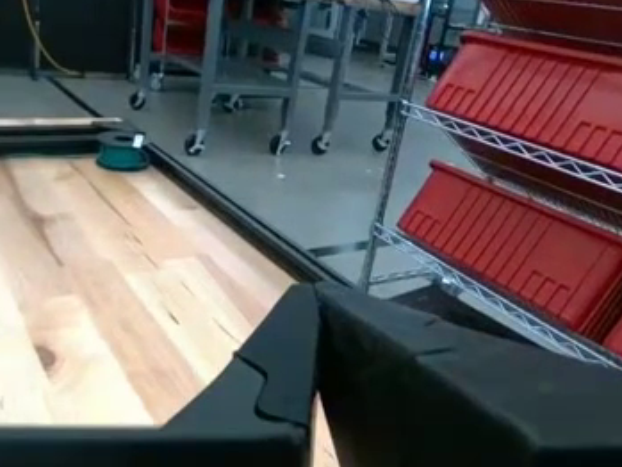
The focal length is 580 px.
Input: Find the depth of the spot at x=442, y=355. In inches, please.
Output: 2.7
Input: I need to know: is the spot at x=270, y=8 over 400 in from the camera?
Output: nope
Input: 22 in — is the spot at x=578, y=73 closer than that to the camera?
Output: nope
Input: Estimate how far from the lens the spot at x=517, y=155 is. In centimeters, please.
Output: 125.6
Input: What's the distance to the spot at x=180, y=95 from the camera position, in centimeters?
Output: 442.2
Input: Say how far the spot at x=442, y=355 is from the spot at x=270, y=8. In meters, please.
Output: 4.317
